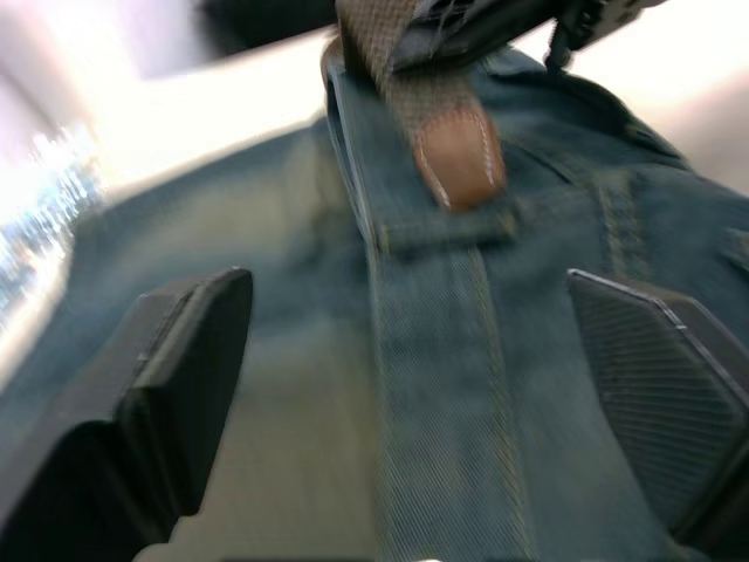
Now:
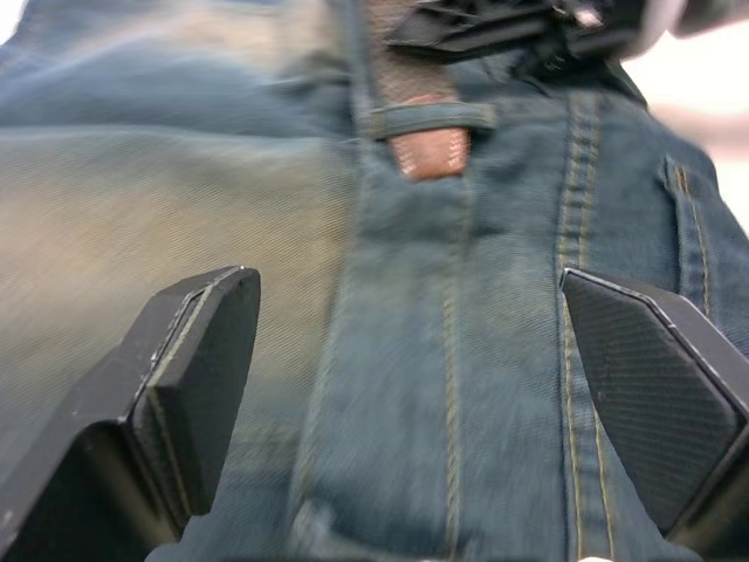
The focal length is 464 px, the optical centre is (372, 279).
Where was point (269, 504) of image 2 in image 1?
out of view
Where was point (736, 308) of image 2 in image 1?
out of view
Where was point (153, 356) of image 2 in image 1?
on the gripper
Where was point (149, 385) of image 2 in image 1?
on the gripper
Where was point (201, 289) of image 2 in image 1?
on the gripper
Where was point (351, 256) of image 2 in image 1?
[389, 440]
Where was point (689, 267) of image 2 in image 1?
out of view
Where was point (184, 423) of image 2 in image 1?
on the gripper
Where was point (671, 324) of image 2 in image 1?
on the gripper
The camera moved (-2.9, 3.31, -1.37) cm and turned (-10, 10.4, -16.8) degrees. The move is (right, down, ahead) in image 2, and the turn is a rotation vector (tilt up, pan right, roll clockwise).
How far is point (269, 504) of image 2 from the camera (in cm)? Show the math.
In image 1: out of view, so can't triangulate
Estimated depth ≈ 13.5 cm
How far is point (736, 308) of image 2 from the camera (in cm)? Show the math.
In image 1: out of view, so can't triangulate
Estimated depth ≈ 17.7 cm
